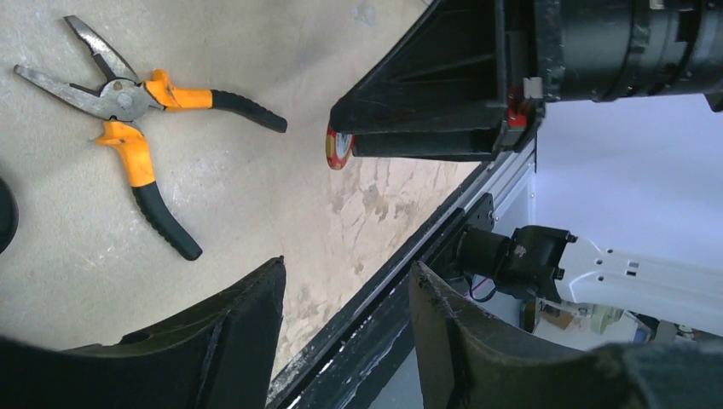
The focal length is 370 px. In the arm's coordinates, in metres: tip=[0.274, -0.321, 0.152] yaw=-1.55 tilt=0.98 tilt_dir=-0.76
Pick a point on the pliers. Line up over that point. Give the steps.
Pliers: pixel (118, 102)
Spot straight below the gripper: (197, 212)
Error right in the image ≈ -0.042 m
Error up in the image ≈ 0.067 m
Image right, in the arm's axes = (cos(yaw), sin(yaw)) = (cos(-1.55), sin(-1.55)) = (0.021, -1.000)
Image up, in the arm's axes = (-sin(yaw), cos(yaw)) = (1.000, 0.021)
Move = error right × image right + error up × image up = -0.042 × (0.021, -1.000) + 0.067 × (1.000, 0.021) = (0.066, 0.043) m
New position = tip + move = (0.274, -0.321) + (0.066, 0.043) = (0.340, -0.278) m
Distance to move = √(0.066² + 0.043²) = 0.079 m
Lined up before the move (within 0.02 m)? 0.079 ≥ 0.02, so no
